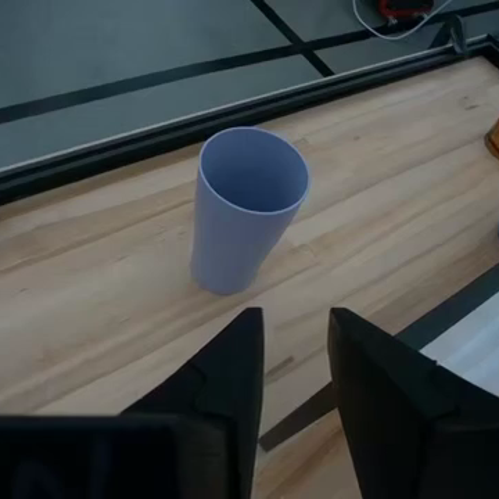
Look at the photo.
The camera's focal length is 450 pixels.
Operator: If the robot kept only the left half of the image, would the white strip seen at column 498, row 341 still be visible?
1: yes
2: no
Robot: 2
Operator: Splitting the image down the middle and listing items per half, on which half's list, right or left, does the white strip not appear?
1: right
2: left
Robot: 2
